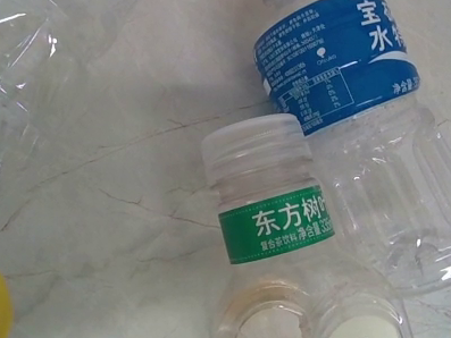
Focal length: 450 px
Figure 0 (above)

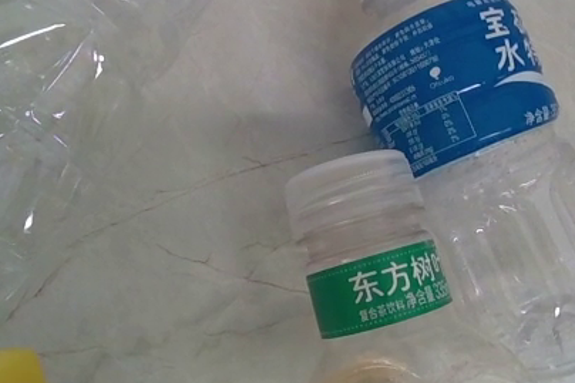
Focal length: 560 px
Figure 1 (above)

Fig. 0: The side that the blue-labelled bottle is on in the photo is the right.
